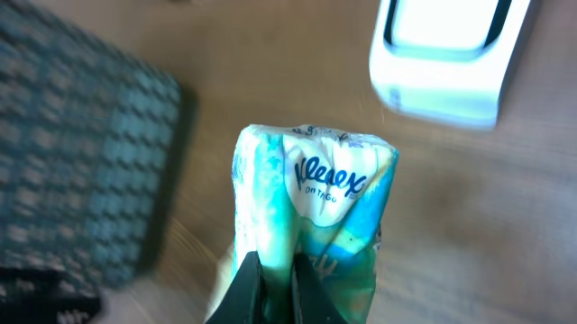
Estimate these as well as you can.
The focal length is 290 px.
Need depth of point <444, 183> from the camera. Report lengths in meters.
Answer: Its depth is about 0.229 m.
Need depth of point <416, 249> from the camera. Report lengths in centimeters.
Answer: I'd say 23.3 cm.
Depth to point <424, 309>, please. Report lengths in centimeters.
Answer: That's 22.2 cm.
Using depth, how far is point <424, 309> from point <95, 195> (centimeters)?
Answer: 38.9 cm or so.
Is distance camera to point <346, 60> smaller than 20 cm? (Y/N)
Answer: N
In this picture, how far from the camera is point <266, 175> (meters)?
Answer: Close to 0.082 m.
